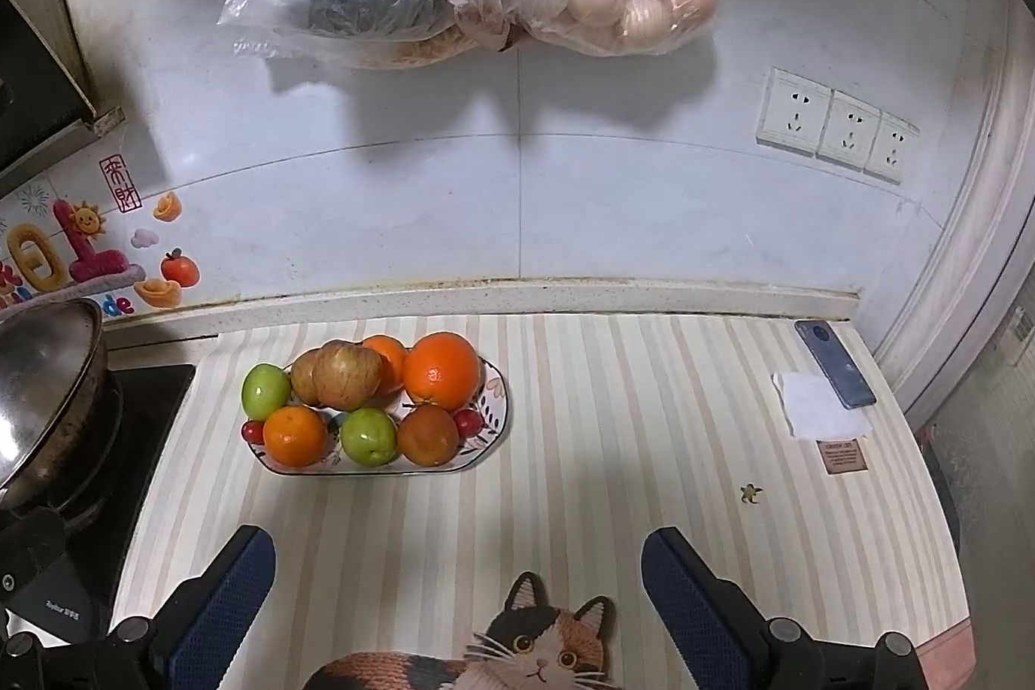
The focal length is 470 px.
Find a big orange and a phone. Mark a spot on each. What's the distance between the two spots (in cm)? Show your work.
Big orange: pixel (441, 372), depth ≈ 42.9 cm
Phone: pixel (821, 338), depth ≈ 50.9 cm
Offset in the image plane ≈ 53.8 cm
Depth offset = 50.9 − 42.9 = 8.0 cm
Total distance = √(offset in the image plane² + depth offset²) = √(53.8² + 8.0²) = 54.4 cm
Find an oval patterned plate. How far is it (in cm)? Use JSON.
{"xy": [490, 399], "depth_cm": 47.5}
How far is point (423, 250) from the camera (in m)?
0.524
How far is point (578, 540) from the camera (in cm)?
39.5
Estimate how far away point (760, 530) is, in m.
0.374
